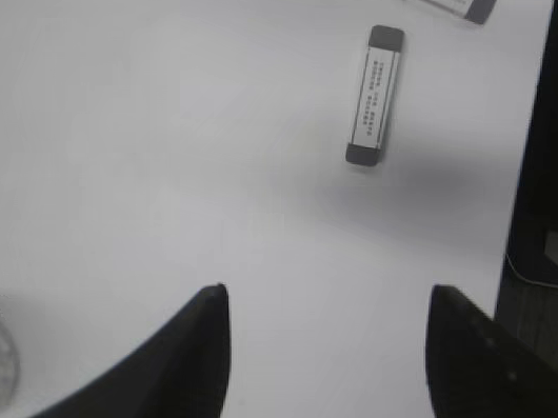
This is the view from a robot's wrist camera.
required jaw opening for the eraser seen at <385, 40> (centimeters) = 1.5
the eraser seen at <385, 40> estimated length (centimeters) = 6.5
